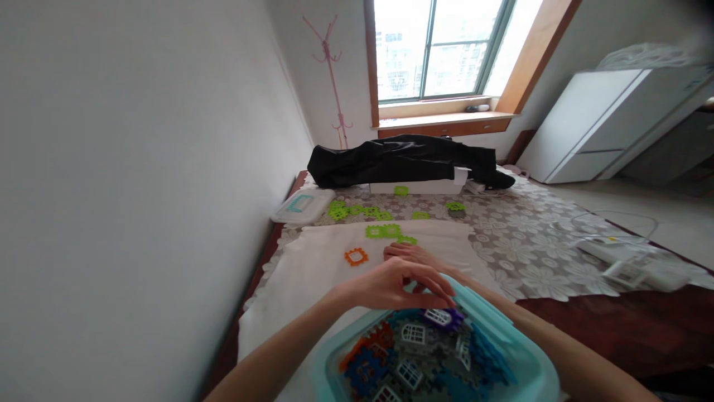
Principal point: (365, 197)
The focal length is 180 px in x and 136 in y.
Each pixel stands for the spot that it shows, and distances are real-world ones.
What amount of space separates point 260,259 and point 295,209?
24.4cm

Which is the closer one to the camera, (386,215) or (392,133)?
(386,215)

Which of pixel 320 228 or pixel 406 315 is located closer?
pixel 406 315

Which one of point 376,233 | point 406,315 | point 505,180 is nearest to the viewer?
point 406,315

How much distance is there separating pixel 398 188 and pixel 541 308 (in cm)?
52.0

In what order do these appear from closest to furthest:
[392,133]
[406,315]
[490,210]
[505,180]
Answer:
[406,315] → [490,210] → [505,180] → [392,133]

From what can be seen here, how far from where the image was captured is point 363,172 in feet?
2.110

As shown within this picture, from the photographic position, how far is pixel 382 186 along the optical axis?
0.700 m

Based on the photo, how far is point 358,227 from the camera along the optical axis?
1.768ft

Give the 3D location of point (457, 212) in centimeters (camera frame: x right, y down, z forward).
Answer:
(30.8, 6.5, 59.3)

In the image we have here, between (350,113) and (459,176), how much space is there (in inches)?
51.78

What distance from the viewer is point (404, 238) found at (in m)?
0.508

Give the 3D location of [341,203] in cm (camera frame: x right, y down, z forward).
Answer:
(-9.6, 3.0, 68.2)

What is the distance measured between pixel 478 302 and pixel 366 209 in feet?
1.420

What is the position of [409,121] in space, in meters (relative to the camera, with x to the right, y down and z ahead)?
(0.496, -1.172, 2.035)

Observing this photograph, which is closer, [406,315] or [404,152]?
[406,315]

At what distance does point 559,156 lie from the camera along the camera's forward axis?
1.828 metres

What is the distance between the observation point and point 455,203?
0.629 meters

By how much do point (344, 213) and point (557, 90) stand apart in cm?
282.3

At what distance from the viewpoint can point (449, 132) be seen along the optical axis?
6.378 feet

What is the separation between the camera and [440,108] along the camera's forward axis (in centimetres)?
202.4

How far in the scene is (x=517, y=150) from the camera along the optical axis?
89.99 inches

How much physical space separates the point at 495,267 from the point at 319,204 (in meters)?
0.586
